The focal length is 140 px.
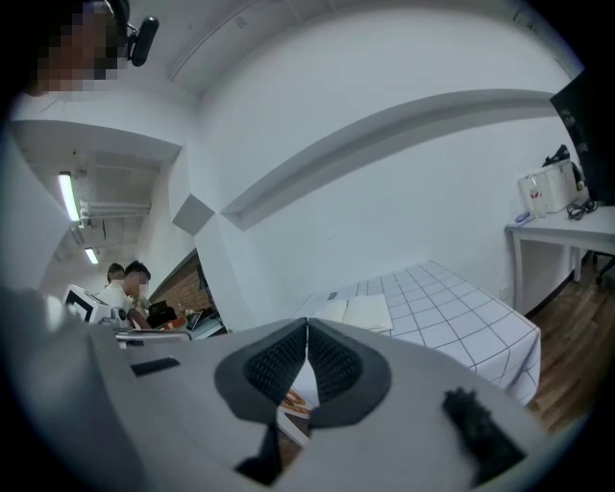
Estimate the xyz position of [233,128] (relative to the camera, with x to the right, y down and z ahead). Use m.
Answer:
(-0.505, -0.800, 0.761)

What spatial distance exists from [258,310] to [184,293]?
1594mm

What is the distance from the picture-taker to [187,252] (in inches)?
46.56

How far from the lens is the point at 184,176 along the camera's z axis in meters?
0.758

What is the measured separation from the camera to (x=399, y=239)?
25.53 inches

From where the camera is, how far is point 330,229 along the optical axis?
77.6 centimetres

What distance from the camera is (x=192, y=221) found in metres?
0.891

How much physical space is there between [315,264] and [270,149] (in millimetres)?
687

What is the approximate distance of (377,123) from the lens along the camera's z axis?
53.7cm

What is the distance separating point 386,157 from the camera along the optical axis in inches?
24.25

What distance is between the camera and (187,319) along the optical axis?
3.619 feet

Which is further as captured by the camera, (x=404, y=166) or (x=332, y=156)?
(x=332, y=156)

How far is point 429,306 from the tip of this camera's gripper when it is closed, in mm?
413

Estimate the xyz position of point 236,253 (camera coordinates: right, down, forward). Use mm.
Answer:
(-468, 47, 892)

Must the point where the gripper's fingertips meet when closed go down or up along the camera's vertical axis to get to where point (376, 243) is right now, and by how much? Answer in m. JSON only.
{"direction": "up", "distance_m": 0.066}

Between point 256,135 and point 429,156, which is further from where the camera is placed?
point 256,135

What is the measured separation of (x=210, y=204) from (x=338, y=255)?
2.862 feet

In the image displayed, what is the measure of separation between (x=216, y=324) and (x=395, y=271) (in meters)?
1.300

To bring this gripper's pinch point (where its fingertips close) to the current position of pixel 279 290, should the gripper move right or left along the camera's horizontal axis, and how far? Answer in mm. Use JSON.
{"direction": "left", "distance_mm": 193}

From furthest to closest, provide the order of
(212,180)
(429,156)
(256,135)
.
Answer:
(212,180) → (256,135) → (429,156)

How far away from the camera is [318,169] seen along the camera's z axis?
756mm

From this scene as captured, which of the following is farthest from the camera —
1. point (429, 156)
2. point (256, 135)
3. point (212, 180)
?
point (212, 180)

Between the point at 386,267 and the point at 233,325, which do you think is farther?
the point at 233,325

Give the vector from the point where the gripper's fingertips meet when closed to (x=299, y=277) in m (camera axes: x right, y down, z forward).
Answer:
(-0.050, 0.140, 0.777)

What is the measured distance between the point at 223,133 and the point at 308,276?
3.840ft

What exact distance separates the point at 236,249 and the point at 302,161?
67.1 centimetres

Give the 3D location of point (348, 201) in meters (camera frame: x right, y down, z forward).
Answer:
(0.206, -0.232, 0.720)
